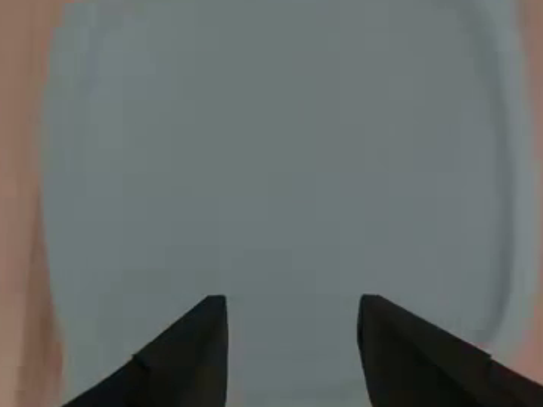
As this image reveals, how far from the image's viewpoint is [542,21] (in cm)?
17.7

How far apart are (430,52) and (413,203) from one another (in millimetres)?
52

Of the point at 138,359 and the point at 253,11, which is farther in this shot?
the point at 253,11

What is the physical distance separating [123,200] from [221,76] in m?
0.052

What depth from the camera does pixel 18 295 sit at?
6.06 inches

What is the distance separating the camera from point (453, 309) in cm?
16.7

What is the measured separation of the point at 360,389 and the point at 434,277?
45 mm

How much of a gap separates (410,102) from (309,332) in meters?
0.085

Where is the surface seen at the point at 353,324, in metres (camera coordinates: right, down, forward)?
(0.027, 0.040, 0.164)

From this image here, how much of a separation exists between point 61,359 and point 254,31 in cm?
12.6

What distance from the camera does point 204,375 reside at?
0.236ft

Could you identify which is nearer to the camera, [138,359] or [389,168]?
[138,359]

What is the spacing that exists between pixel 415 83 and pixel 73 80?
4.50 inches

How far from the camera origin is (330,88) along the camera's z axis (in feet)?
0.553

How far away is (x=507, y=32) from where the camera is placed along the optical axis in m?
0.176

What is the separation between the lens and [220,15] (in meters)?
0.167

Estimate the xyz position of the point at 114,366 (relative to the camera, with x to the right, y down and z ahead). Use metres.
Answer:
(-0.051, 0.053, 0.155)

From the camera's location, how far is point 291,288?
0.533ft

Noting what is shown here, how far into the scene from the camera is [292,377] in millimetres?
160

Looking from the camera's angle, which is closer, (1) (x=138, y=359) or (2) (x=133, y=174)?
(1) (x=138, y=359)

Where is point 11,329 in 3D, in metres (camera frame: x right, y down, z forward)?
(-0.084, 0.041, 0.153)
